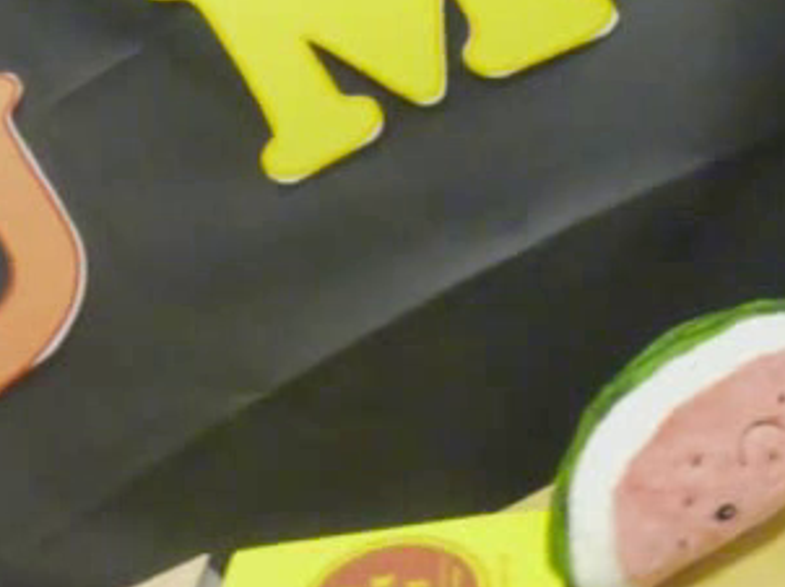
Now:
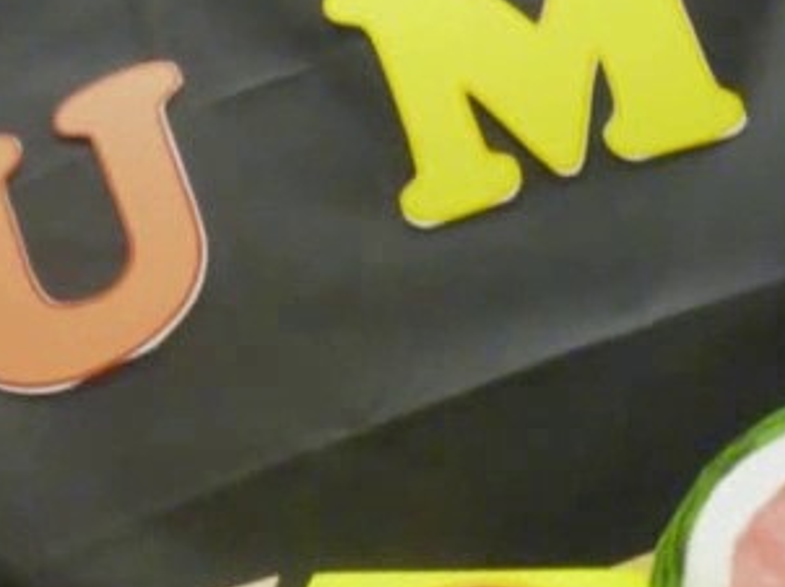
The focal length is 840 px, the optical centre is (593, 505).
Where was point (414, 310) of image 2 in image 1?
[297, 266]
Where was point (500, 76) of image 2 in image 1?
[341, 19]
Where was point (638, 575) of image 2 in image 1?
[537, 520]
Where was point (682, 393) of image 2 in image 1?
[583, 310]
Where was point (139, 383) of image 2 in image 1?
[48, 385]
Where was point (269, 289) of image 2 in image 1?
[150, 272]
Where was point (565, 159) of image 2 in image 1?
[425, 89]
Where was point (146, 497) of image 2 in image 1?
[82, 487]
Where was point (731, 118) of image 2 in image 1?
[600, 17]
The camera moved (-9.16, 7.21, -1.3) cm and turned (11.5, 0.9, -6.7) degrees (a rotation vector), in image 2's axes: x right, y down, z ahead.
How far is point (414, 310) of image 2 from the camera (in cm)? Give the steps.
In image 1: (297, 266)
Lens distortion: too large to triangulate
Estimated depth ≈ 72.1 cm
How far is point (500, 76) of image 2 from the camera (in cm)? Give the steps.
In image 1: (341, 19)
Lens distortion: too large to triangulate
Estimated depth ≈ 66.2 cm
